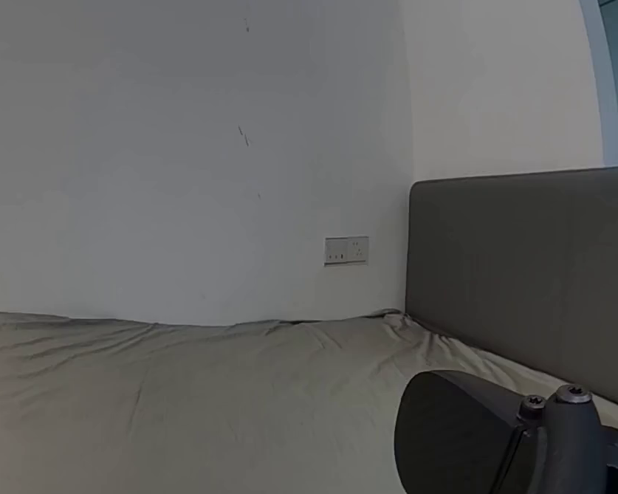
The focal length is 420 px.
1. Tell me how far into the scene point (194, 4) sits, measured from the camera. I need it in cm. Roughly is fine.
About 127 cm from the camera.
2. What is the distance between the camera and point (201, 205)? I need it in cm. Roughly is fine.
Estimated at 136 cm.
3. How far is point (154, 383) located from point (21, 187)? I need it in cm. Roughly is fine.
roughly 80 cm
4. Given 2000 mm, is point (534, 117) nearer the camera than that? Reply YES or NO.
YES.
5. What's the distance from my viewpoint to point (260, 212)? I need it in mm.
Close to 1435 mm.
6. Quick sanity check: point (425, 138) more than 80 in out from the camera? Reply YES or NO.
NO.
